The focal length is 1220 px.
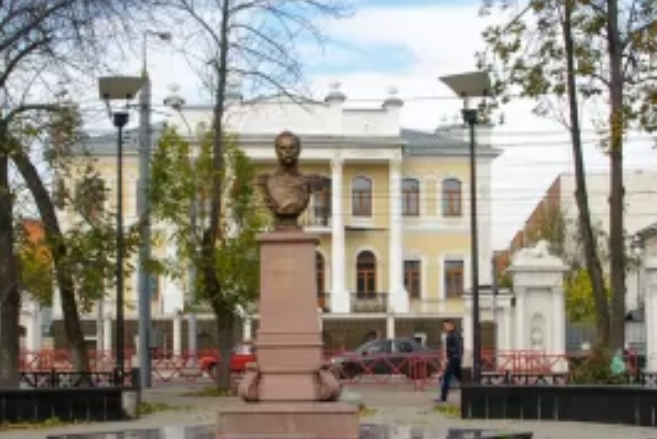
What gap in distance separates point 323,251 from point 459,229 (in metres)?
7.43

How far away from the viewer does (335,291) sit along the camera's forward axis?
62.9 metres

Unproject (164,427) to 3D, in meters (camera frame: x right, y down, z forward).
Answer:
(-2.56, 3.26, 18.88)

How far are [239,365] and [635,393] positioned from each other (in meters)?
22.6

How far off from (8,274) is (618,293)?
13.1m

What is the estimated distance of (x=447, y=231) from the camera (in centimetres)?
6533

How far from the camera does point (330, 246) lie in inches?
2532

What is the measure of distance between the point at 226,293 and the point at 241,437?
16887 mm

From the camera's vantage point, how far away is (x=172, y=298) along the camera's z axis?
6287 centimetres

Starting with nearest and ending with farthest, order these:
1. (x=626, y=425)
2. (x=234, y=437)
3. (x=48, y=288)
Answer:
(x=234, y=437), (x=626, y=425), (x=48, y=288)

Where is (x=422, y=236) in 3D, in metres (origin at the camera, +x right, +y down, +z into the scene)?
(5.00, 0.94, 65.27)

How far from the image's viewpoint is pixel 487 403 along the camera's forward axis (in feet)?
74.7

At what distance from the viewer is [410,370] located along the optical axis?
1570 inches

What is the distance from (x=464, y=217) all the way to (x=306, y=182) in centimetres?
4909

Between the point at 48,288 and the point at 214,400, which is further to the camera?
the point at 48,288

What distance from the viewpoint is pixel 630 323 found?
2363 inches

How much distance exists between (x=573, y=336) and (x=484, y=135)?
12438 mm

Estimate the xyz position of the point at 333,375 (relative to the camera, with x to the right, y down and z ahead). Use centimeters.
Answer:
(7, 212, 1645)

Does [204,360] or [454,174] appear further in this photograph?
[454,174]

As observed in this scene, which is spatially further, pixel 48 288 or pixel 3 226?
pixel 48 288

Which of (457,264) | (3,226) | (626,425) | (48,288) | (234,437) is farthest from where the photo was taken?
(457,264)

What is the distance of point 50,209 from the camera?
27.8 metres

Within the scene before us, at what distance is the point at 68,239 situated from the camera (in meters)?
27.9
